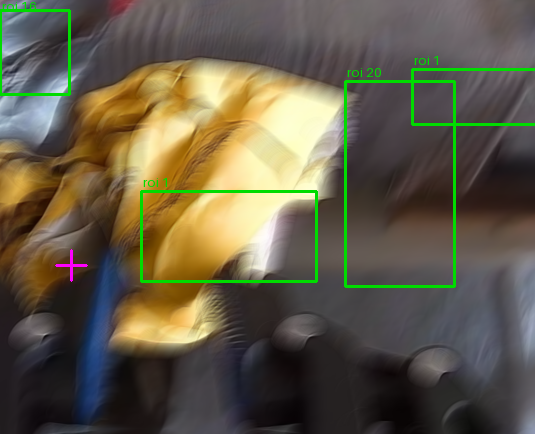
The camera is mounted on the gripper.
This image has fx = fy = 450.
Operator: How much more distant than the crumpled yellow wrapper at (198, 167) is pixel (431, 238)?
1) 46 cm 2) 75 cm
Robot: 1)
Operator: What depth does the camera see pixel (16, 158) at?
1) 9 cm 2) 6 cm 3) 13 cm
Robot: 3)
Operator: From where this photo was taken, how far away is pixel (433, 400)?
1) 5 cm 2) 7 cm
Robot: 2)
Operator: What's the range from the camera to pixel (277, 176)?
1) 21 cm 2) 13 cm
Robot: 2)
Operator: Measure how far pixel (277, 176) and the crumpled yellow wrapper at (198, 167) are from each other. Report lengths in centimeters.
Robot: 2 cm.
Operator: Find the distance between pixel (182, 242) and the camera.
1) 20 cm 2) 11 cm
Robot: 2)
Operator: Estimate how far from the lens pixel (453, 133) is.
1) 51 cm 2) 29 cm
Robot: 2)
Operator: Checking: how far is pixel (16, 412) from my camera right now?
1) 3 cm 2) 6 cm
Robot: 2)
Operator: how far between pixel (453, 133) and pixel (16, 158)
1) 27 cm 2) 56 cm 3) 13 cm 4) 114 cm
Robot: 1)
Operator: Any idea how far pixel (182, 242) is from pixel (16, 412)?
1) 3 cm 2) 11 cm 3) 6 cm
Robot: 3)
